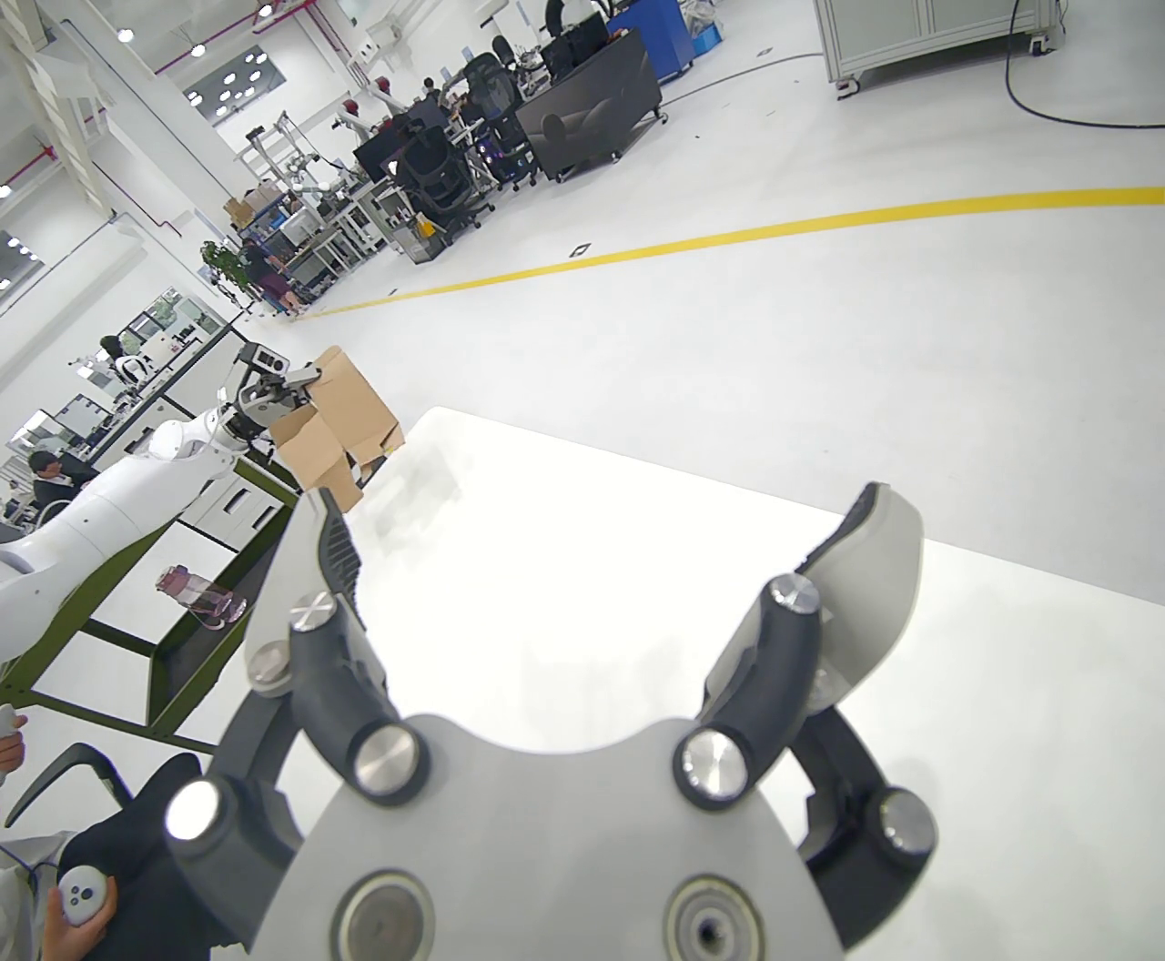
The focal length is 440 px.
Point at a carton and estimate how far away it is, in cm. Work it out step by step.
Location: (346, 419)
Edges: (298, 481), (370, 387)
Size in the image = sqrt((370 - 298)**2 + (481 - 387)**2) = 118 px
Actual size ~ 16.4 cm
Depth = focal length * actual size / size in the image = 440 * 16.4 / 118 = 61.2 cm
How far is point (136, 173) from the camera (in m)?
4.510
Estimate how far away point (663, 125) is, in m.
3.285
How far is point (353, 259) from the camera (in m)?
4.646
